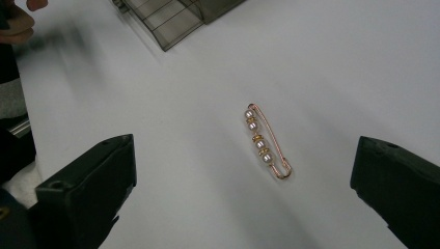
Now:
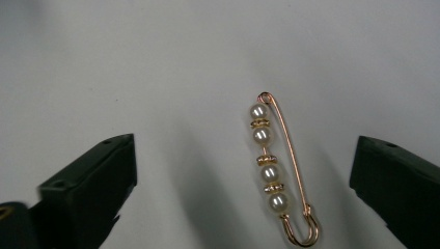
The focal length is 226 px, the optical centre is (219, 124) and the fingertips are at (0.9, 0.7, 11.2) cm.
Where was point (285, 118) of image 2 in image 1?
[265, 116]
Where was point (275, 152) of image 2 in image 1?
[261, 134]
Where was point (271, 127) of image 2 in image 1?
[257, 121]
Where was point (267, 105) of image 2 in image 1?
[253, 110]
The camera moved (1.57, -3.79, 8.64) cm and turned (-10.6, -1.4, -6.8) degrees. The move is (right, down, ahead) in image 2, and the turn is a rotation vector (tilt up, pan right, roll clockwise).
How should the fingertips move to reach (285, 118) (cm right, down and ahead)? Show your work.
Same point in image 1: (265, 116)
Lens distortion: small
With the camera's turn undone = (265, 116) rotated by (10.6, 1.4, 6.8) degrees = (275, 79)
Disparity in y = 79 − 118 = -39 px
Pixels from centre = 79 − 124 = -45 px
Depth = (focal length × move down − pixels from centre × move ahead) / disparity = (226 × (-3.79) − (-45) × 8.64) / (-39) = (-856.54 − (-388.8)) / (-39) = -467.74 / (-39) = 12.0 cm
Right of the camera = (x − centre x) × depth / focal length = (285 − 219) × 12.0 / 226 = 3.5 cm
Down from the camera = (y − centre y) × depth / focal length = (118 − 124) × 12.0 / 226 = -0.3 cm
From the fingertips = (right, down, depth) − fingertips = (3.5, -0.3, 12.0) − (0.9, 0.7, 11.2) = (2.6, -1.0, 0.8) cm
Would the fingertips close on that exact spot? maybe
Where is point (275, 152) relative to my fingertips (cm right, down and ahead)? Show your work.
Same point in image 1: (261, 134)
Lens distortion: small
With the camera's turn undone = (261, 134) rotated by (10.6, 1.4, 6.8) degrees = (268, 97)
Disparity in y = 97 − 152 = -55 px
Pixels from centre = 97 − 124 = -27 px
Depth = (focal length × move down − pixels from centre × move ahead) / disparity = (226 × (-3.79) − (-27) × 8.64) / (-55) = (-856.54 − (-233.28)) / (-55) = -623.26 / (-55) = 11.3 cm
Right of the camera = (x − centre x) × depth / focal length = (275 − 219) × 11.3 / 226 = 2.8 cm
Down from the camera = (y − centre y) × depth / focal length = (152 − 124) × 11.3 / 226 = 1.4 cm
From the fingertips = (right, down, depth) − fingertips = (2.8, 1.4, 11.3) − (0.9, 0.7, 11.2) = (1.9, 0.7, 0.1) cm
Would the fingertips close on that exact spot? yes
